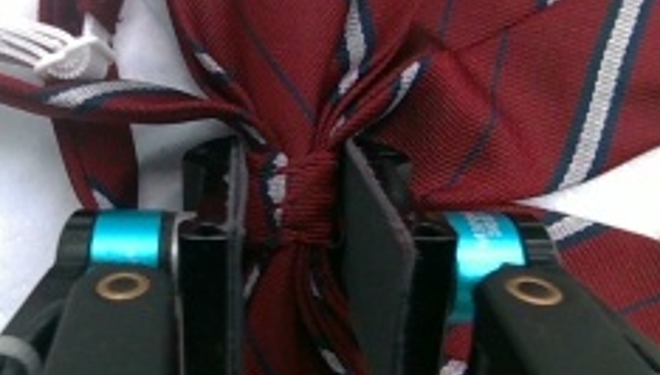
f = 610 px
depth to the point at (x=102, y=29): 9 centimetres.
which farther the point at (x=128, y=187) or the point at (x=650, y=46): The point at (x=650, y=46).
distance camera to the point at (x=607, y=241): 12 centimetres.
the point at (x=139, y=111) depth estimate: 8 centimetres.
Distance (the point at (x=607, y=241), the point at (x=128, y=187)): 8 centimetres.
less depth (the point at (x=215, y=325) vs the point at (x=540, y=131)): The point at (x=215, y=325).
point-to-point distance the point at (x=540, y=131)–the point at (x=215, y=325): 7 centimetres.
